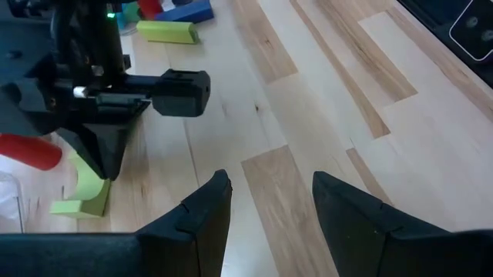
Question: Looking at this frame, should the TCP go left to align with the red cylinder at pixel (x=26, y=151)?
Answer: Yes

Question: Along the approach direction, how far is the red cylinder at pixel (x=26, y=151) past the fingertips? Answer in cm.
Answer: 12 cm

